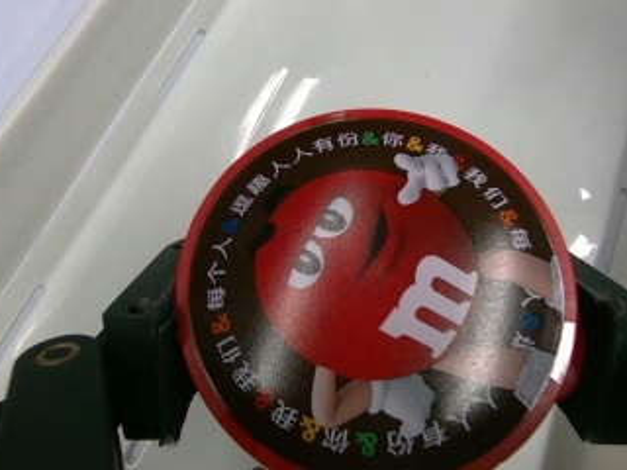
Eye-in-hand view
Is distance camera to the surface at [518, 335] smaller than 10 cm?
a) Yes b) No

a

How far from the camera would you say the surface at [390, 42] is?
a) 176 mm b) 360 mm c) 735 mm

a

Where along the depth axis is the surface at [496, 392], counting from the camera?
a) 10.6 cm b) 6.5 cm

b

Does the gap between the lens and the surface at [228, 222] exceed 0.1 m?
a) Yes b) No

b

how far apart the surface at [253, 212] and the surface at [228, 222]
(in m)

0.005 m

